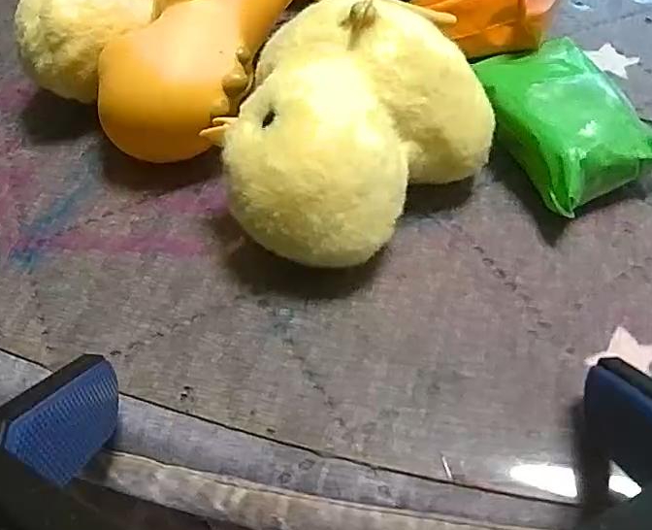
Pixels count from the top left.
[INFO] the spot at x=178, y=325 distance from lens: 185 millimetres
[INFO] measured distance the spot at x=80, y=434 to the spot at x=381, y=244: 93 millimetres
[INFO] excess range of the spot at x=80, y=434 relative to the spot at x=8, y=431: 23 millimetres
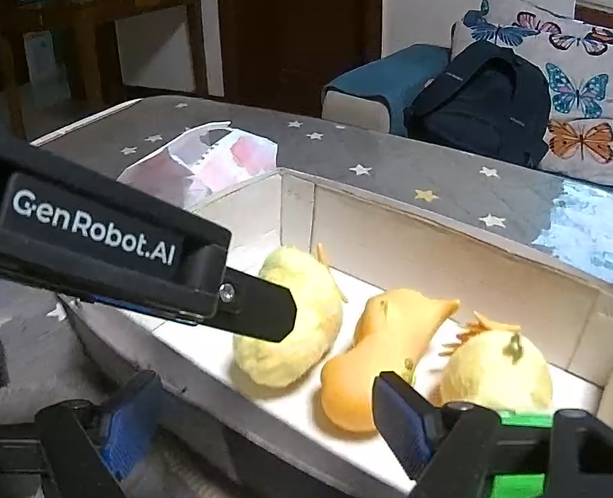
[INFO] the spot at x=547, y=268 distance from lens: 292 millimetres
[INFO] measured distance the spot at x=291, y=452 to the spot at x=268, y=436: 12 millimetres
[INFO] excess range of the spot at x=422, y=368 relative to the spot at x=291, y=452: 131 millimetres
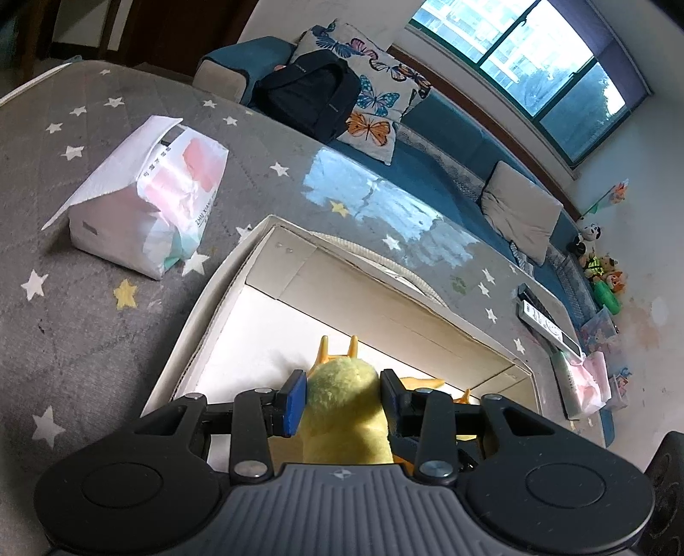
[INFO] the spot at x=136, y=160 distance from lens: 141 millimetres
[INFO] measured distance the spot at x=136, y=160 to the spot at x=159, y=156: 55 millimetres
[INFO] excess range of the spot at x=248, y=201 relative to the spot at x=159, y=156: 104 millimetres
